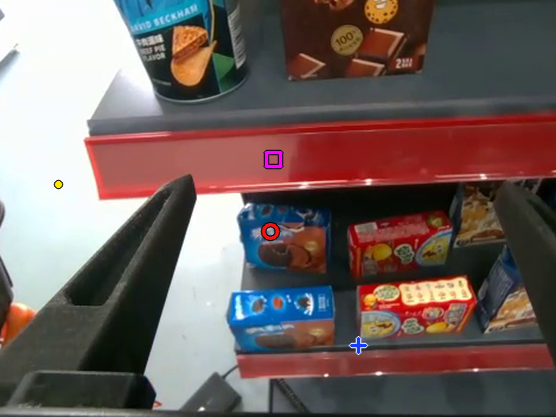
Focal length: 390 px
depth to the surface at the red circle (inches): 23.4
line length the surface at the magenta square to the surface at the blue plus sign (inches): 15.0
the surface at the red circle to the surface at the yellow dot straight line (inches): 52.2
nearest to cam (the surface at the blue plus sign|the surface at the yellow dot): surface at the blue plus sign
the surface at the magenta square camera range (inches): 9.9
